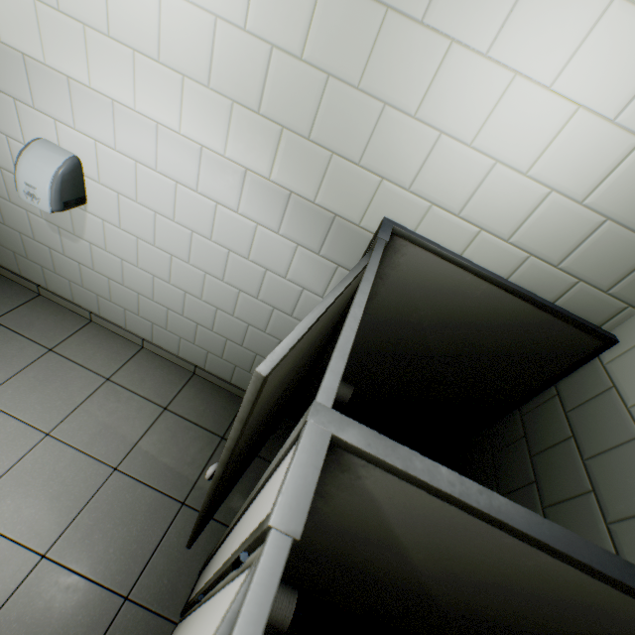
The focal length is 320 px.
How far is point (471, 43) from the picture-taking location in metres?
1.09

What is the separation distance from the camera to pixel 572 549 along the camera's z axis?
61cm

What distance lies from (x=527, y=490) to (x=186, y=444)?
2146 mm

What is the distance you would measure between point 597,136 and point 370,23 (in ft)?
2.98

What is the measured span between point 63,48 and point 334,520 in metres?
2.30

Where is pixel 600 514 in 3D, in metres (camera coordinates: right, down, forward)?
(1.06, 0.74, 1.19)

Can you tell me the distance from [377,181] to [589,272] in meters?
1.02

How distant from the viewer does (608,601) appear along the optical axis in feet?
2.18

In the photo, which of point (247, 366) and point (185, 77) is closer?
point (185, 77)

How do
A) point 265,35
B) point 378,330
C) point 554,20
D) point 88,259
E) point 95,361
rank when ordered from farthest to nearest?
1. point 95,361
2. point 88,259
3. point 378,330
4. point 265,35
5. point 554,20

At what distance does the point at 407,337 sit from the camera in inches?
69.7

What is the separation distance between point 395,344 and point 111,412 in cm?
208

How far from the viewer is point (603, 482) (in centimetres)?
123

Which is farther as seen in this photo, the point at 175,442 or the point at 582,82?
the point at 175,442

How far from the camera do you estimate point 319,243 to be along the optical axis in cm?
170

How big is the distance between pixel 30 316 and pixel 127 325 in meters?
0.76

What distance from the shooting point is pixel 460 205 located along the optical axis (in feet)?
4.58

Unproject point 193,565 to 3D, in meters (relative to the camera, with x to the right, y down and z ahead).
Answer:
(-0.74, 1.49, 1.91)

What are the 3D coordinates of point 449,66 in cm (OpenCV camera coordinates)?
(48, -90, 114)

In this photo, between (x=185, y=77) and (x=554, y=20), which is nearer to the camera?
(x=554, y=20)

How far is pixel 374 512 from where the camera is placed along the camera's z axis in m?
0.74

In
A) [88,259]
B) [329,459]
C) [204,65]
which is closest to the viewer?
[329,459]

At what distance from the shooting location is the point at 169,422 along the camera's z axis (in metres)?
2.41
